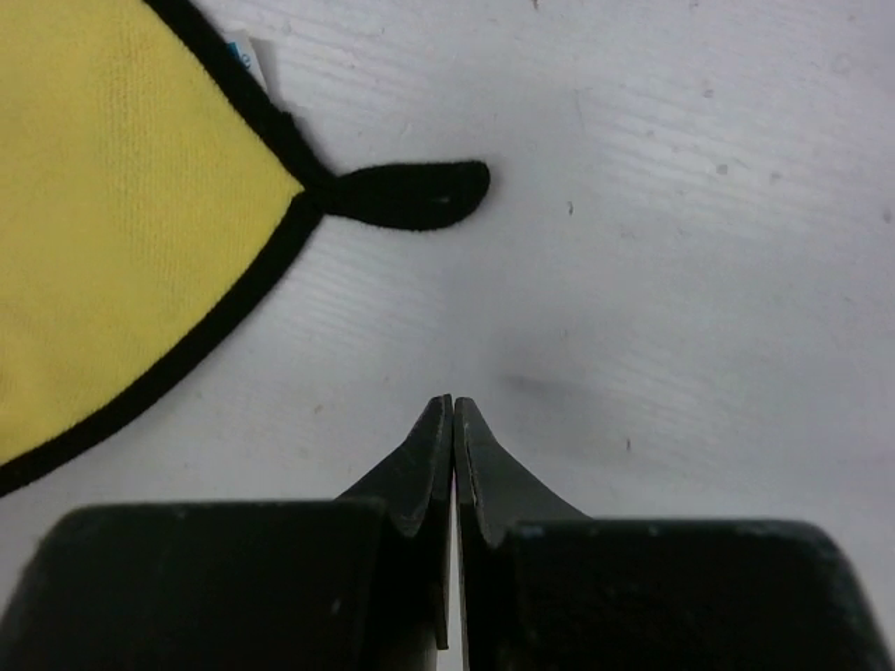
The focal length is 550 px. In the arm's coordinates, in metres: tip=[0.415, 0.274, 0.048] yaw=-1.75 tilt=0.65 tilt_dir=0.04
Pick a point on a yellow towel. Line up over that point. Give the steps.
Yellow towel: pixel (162, 195)
Where the gripper would land: (467, 381)
Offset right in the image: about -0.096 m
Offset up in the image: about 0.057 m
Image right, in the arm's axes = (cos(yaw), sin(yaw)) = (cos(-1.75), sin(-1.75)) = (-0.178, -0.984)
Image up, in the arm's axes = (-sin(yaw), cos(yaw)) = (0.984, -0.178)
Move = offset right * image right + offset up * image up = -0.096 * (-0.178, -0.984) + 0.057 * (0.984, -0.178) = (0.073, 0.084) m
Target = tip + move = (0.415, 0.274) + (0.073, 0.084) = (0.488, 0.358) m
Length of the move = sqrt(0.073^2 + 0.084^2) = 0.111 m
Lined up before moving (within 0.02 m)? 0.111 >= 0.02, so no
